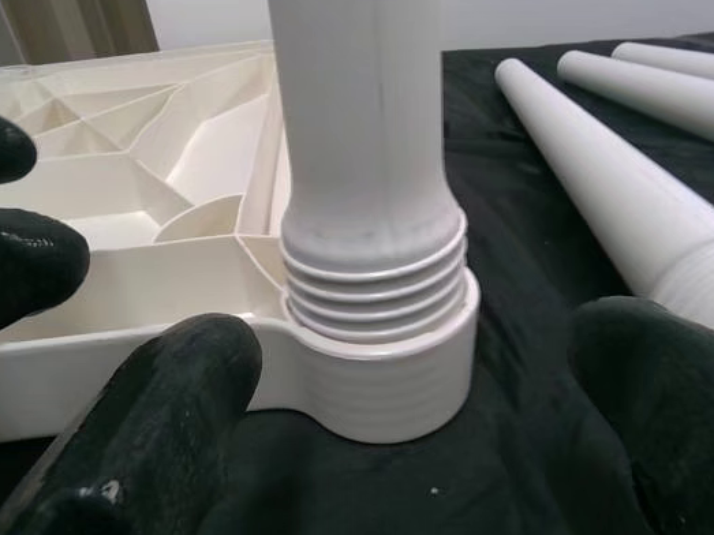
Prompt: At what distance from the camera does the surface at x=3, y=369 appear? Report lengths in cm. Tell me briefly.
Response: Maybe 13.6 cm.

Prompt: At what distance from the camera does the surface at x=291, y=247 appear? Report lengths in cm. Tell me briefly.
Response: Maybe 13.1 cm.

Prompt: At what distance from the camera does the surface at x=563, y=474 appear? Report lengths in cm. Tell me briefly.
Response: Maybe 13.2 cm.

Prompt: At what distance from the camera does the surface at x=556, y=317 appear? Report lengths in cm. Tell me briefly.
Response: Maybe 18.1 cm.

Prompt: At what distance from the camera does the surface at x=8, y=250 appear? Report lengths in cm. Tell me briefly.
Response: Maybe 13.2 cm.

